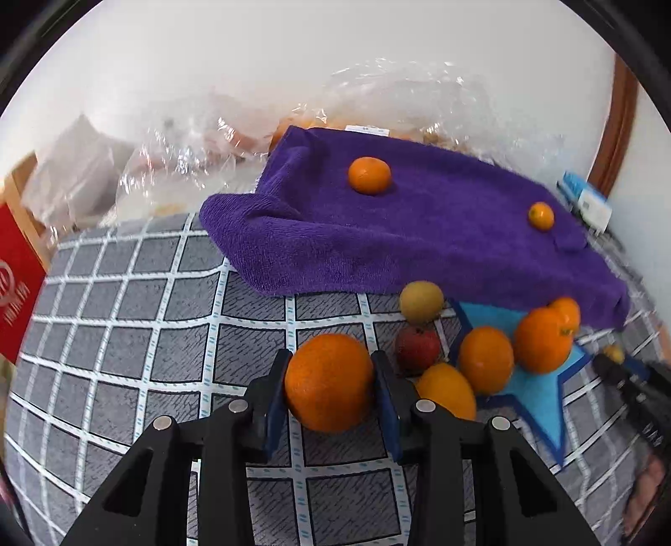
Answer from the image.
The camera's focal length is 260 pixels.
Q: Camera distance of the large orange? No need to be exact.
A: 3 in.
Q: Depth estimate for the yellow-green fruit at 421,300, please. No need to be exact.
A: 5 in.
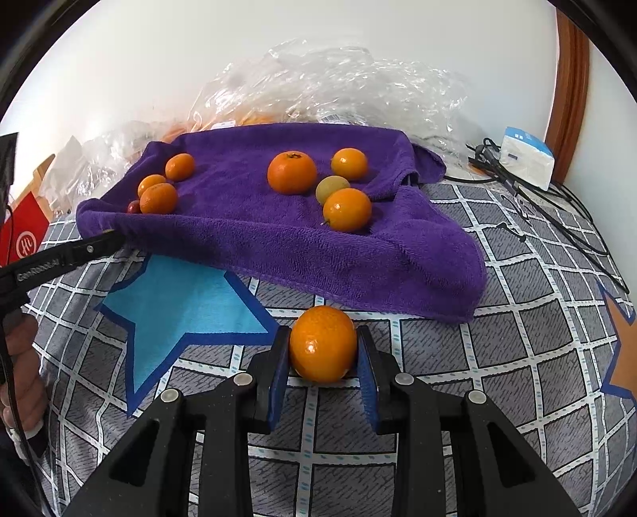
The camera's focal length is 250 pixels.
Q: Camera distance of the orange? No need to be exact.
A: 4 in.
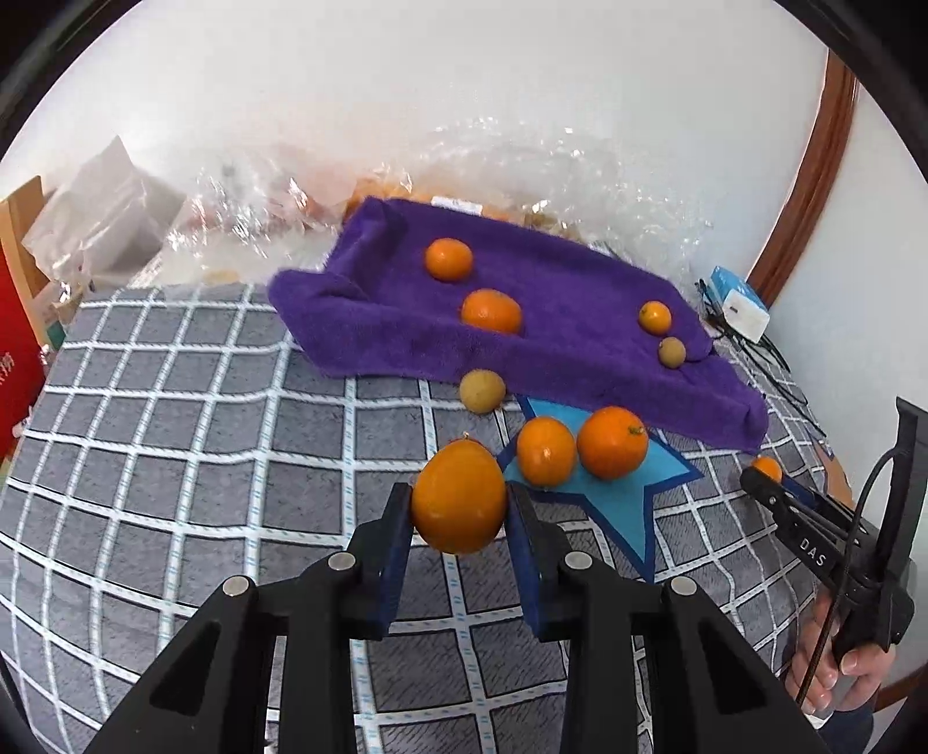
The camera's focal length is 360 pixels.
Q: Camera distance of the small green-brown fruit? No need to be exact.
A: 8 in.
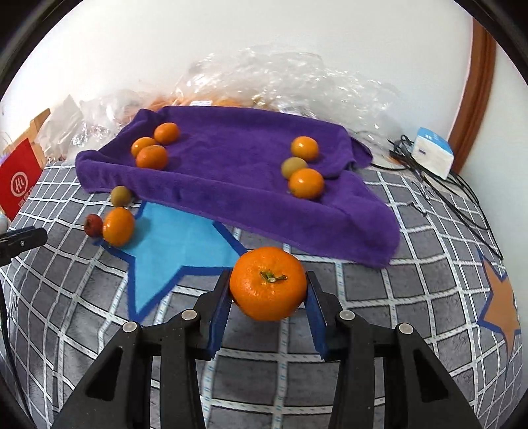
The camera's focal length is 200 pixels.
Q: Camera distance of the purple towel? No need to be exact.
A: 9 in.
